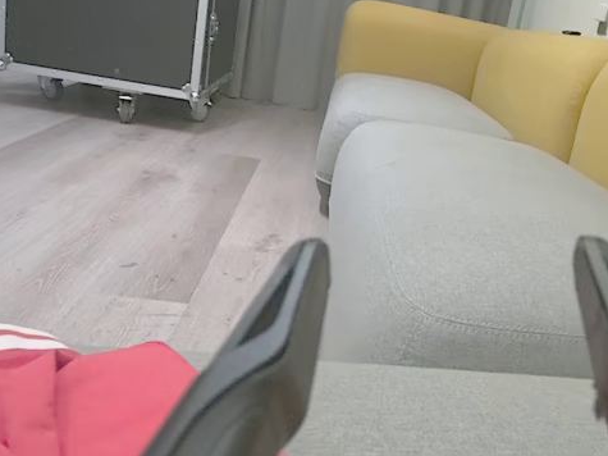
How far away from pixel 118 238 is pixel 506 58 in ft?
5.024

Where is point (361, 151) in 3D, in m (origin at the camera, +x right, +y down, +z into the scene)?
(0.118, -0.154, 1.276)

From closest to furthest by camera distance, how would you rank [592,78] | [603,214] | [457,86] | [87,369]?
[87,369], [603,214], [592,78], [457,86]

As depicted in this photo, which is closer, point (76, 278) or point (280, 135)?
point (76, 278)

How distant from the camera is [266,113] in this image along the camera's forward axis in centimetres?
323.4

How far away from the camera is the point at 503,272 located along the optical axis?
661mm

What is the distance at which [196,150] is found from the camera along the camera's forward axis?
7.700 ft

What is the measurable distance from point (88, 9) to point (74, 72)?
0.236m

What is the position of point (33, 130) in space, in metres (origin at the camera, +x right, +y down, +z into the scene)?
(-0.868, -0.326, 2.287)

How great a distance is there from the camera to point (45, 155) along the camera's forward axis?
6.675 ft

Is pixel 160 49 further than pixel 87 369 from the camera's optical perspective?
Yes

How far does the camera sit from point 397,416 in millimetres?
362

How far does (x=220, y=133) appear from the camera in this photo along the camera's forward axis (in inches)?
103.78

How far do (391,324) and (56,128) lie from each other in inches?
78.80

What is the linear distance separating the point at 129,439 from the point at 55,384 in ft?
0.145

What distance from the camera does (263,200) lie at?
1915mm

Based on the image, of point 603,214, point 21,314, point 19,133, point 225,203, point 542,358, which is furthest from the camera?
point 19,133

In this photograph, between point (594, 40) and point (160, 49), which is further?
point (160, 49)

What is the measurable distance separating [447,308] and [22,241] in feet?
3.628

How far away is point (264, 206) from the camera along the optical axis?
6.146 feet

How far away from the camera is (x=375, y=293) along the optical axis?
68.9 centimetres

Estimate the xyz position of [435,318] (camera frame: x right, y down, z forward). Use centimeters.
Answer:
(12.9, 9.0, 60.7)

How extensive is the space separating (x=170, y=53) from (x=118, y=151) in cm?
50.9
